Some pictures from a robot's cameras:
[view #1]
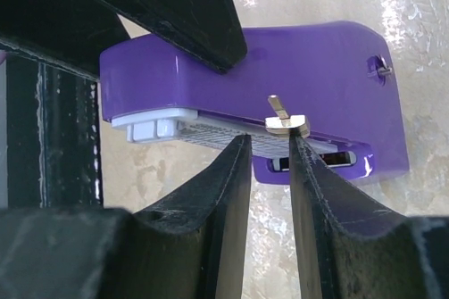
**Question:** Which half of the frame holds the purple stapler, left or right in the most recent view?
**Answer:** right

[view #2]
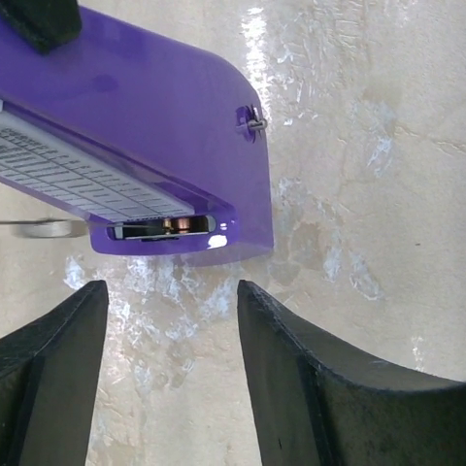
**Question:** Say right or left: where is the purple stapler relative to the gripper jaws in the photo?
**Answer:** left

